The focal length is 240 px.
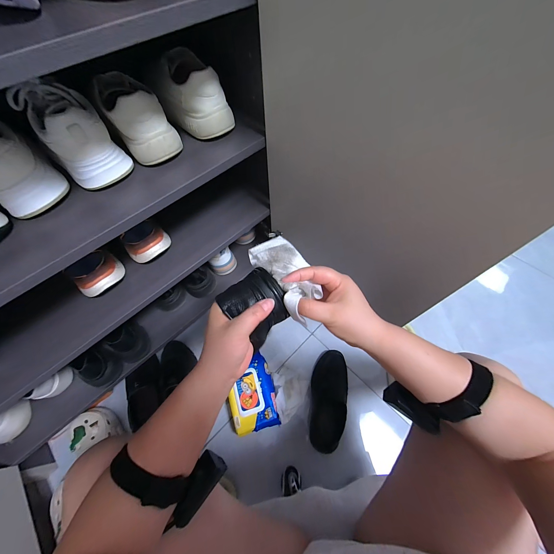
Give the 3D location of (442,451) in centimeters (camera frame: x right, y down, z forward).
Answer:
(22.4, 23.6, 32.3)

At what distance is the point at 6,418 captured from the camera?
0.529 m

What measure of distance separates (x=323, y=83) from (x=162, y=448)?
0.600m

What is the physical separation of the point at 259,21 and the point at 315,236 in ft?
1.393

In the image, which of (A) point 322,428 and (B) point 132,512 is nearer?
(B) point 132,512

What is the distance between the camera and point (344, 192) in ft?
1.858

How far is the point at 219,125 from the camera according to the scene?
1.402ft

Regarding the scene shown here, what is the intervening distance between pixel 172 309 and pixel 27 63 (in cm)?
55.9

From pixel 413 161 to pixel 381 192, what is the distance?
83 millimetres

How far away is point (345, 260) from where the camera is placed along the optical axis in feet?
2.094

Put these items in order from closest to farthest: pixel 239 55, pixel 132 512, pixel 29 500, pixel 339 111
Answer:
pixel 132 512 < pixel 239 55 < pixel 339 111 < pixel 29 500

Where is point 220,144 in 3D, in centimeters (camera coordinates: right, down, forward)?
(-10.9, -25.5, 45.8)

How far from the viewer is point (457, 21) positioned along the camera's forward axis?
33.5cm

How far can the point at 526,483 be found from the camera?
9.28 inches

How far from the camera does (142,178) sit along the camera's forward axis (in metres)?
0.421

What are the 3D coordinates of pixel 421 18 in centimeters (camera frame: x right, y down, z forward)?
(21.9, -39.0, 36.1)

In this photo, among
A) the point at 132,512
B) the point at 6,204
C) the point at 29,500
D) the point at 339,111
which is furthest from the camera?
the point at 29,500

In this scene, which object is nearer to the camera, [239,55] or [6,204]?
[6,204]

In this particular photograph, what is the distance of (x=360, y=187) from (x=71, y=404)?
2.923ft

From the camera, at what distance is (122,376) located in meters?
0.623

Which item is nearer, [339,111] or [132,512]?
[132,512]

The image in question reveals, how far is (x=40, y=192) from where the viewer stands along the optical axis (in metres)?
0.355

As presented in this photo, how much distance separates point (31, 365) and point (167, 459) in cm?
42.2
